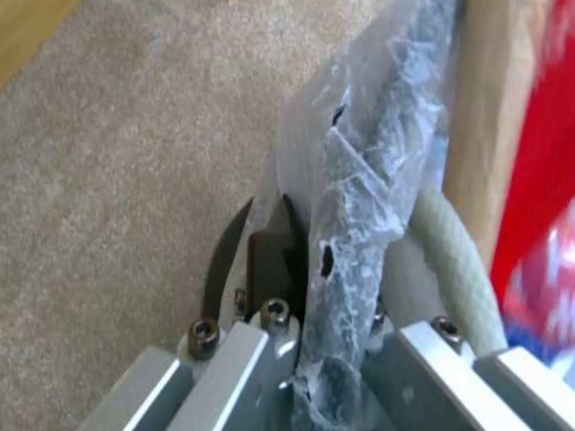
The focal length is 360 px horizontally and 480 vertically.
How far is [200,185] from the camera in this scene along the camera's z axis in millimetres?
408

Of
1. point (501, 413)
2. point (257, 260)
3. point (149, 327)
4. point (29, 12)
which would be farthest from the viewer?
point (29, 12)

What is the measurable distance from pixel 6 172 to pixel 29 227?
56 mm

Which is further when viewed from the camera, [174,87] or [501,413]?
[174,87]

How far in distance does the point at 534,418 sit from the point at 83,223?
1.289 ft

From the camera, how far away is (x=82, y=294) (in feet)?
1.122

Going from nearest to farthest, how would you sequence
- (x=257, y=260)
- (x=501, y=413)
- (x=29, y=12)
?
1. (x=501, y=413)
2. (x=257, y=260)
3. (x=29, y=12)

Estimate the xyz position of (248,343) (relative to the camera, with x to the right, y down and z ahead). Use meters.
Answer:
(-0.010, 0.023, 0.086)

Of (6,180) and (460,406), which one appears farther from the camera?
(6,180)

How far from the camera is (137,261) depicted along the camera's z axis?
0.365 meters

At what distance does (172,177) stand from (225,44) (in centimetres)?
16.1

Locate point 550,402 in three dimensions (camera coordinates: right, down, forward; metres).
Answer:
(0.053, 0.028, 0.074)

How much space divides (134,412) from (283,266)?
59 mm

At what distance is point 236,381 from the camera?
0.250 feet

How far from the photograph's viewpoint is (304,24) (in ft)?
1.653

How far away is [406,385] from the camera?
0.088 metres

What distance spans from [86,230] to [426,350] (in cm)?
36.9

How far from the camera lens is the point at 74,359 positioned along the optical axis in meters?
0.323

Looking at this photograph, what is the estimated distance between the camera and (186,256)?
0.379 m

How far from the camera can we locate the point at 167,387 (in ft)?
0.249

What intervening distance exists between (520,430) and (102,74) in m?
0.471

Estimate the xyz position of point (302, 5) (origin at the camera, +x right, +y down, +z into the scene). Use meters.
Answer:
(0.021, -0.222, 0.513)
